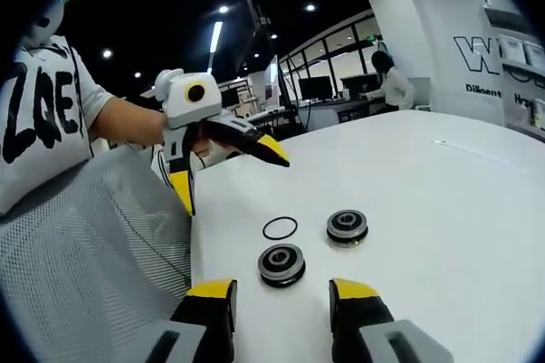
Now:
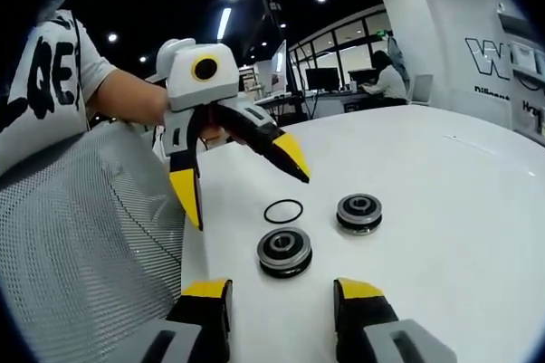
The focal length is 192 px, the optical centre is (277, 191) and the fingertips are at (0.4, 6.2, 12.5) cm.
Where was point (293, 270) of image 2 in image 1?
[290, 280]
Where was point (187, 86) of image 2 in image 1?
[182, 108]
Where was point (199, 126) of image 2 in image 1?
[191, 140]
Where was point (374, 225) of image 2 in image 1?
[361, 238]
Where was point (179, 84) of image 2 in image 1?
[175, 107]
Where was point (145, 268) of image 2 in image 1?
[153, 281]
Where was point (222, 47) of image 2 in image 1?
[208, 75]
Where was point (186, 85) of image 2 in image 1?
[181, 107]
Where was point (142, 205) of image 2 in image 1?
[146, 223]
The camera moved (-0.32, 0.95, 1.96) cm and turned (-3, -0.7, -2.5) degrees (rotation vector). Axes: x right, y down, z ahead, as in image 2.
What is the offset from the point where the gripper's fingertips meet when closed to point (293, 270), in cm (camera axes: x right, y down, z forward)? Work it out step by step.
Match in image 1: (290, 280)
Lens distortion: small
With the camera's turn undone = (290, 280) rotated by (3, 0.7, 2.5) degrees = (288, 269)
Disparity in x = 288 − 293 = -5 px, too small to triangulate
Depth by eye ≈ 13.1 cm
Right of the camera ≈ 1.2 cm
Down from the camera ≈ 5.8 cm
From the fingertips = (right, down, depth) − fingertips = (1.2, 5.8, 13.1) − (0.4, 6.2, 12.5) = (0.8, -0.4, 0.6) cm
Would the fingertips close on that exact spot? maybe
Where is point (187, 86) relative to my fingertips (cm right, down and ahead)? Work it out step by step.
Match in image 1: (182, 108)
Lens distortion: too large to triangulate
Depth by eye ≈ 15.0 cm
Right of the camera ≈ -8.6 cm
Down from the camera ≈ -10.1 cm
From the fingertips = (right, down, depth) − fingertips = (-8.6, -10.1, 15.0) − (0.4, 6.2, 12.5) = (-9.0, -16.3, 2.5) cm
Would the fingertips close on that exact spot? no
